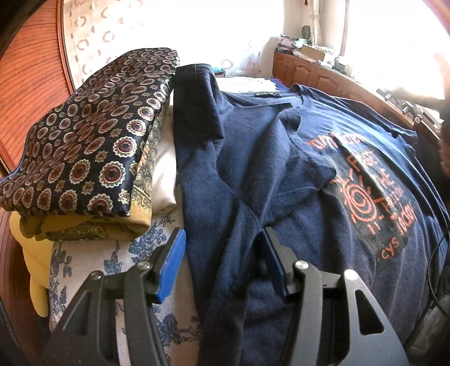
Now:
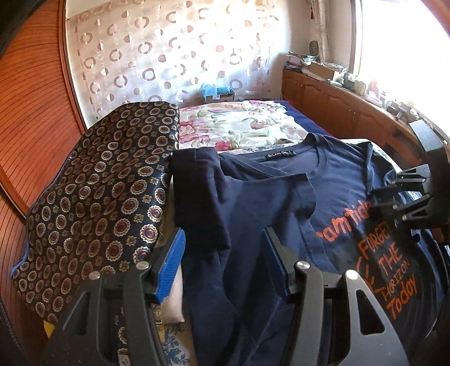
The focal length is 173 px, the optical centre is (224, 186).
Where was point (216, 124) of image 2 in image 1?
hidden
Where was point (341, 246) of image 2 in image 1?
[330, 155]
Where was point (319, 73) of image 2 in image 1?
[310, 55]
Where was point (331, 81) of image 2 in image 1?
[321, 62]
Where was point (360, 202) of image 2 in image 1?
[345, 133]
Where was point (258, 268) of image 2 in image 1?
[252, 157]
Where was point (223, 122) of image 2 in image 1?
hidden
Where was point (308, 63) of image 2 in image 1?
[300, 46]
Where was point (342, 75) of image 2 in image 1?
[333, 57]
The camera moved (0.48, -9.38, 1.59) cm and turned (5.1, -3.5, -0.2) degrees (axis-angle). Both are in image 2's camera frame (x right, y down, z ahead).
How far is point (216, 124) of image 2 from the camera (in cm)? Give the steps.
In image 1: hidden, so can't triangulate
Depth: about 99.1 cm
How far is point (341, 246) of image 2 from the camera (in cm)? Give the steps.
In image 1: (330, 155)
Lens distortion: too large to triangulate
Depth: about 16.2 cm
